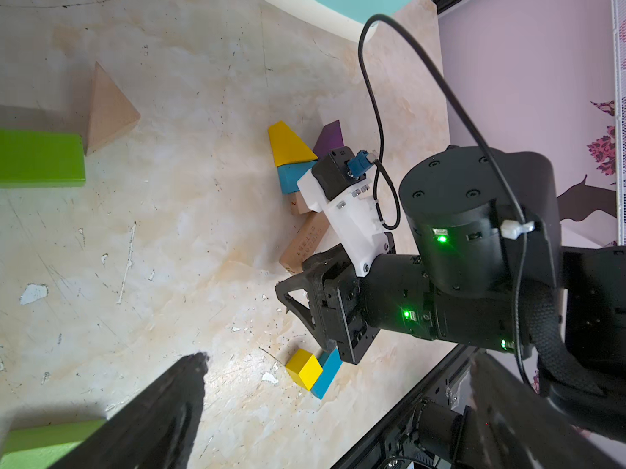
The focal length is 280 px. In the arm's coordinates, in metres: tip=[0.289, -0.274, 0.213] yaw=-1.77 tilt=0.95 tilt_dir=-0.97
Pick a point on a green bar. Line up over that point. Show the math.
Green bar: pixel (4, 155)
Spot straight below the gripper: (167, 304)
Error right in the picture ≈ -0.097 m
Error up in the picture ≈ 0.090 m
Picture right, in the arm's axes = (cos(yaw), sin(yaw)) = (cos(-1.77), sin(-1.77)) = (-0.198, -0.980)
Picture up, in the arm's axes = (-sin(yaw), cos(yaw)) = (0.980, -0.198)
Move = error right × picture right + error up × picture up = -0.097 × (-0.198, -0.980) + 0.090 × (0.980, -0.198) = (0.107, 0.077) m
Target = tip + move = (0.289, -0.274) + (0.107, 0.077) = (0.396, -0.197) m
Distance to move = √(0.107² + 0.077²) = 0.132 m
Already lined up (within 0.02 m)? 0.132 ≥ 0.02, so no
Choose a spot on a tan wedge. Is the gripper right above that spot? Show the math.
Tan wedge: pixel (109, 108)
Spot straight below the gripper: (167, 304)
Error right in the picture ≈ -0.054 m
Error up in the picture ≈ 0.131 m
Picture right, in the arm's axes = (cos(yaw), sin(yaw)) = (cos(-1.77), sin(-1.77)) = (-0.198, -0.980)
Picture up, in the arm's axes = (-sin(yaw), cos(yaw)) = (0.980, -0.198)
Move = error right × picture right + error up × picture up = -0.054 × (-0.198, -0.980) + 0.131 × (0.980, -0.198) = (0.139, 0.027) m
Target = tip + move = (0.289, -0.274) + (0.139, 0.027) = (0.428, -0.247) m
Distance to move = √(0.139² + 0.027²) = 0.142 m
Lined up (within 0.02 m)? 0.142 ≥ 0.02, so no
